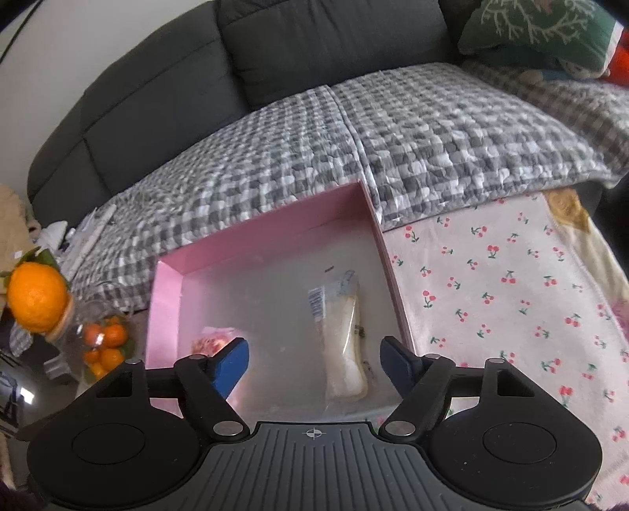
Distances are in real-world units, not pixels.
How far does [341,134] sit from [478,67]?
1.581 ft

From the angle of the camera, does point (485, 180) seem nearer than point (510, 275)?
No

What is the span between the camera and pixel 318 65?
0.566 metres

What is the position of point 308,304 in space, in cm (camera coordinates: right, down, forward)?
(-0.6, 3.0, 27.0)

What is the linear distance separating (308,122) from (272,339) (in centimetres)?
39.1

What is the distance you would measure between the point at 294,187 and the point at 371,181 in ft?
0.290

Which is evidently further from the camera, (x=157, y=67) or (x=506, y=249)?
(x=157, y=67)

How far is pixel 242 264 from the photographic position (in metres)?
0.321

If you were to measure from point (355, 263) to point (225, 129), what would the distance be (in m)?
0.588

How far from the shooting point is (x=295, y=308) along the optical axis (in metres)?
0.273

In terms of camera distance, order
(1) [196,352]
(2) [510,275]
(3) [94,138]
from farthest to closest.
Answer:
(3) [94,138] > (1) [196,352] > (2) [510,275]

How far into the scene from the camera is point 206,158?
55.8cm

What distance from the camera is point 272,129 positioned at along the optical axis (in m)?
0.513

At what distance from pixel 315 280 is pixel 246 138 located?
15.74 inches

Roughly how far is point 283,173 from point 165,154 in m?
0.585

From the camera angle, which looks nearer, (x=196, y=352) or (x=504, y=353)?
(x=504, y=353)

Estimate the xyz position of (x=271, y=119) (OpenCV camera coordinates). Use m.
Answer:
(-0.092, -0.323, 0.562)

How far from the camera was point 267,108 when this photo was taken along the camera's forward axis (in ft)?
2.064

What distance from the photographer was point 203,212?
1.207 feet

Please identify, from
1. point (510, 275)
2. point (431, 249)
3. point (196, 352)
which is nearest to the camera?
point (510, 275)

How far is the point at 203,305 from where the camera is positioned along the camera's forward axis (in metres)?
0.317

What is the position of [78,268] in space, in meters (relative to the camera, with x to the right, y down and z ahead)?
(-0.556, -0.008, 0.529)

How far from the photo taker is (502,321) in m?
0.212
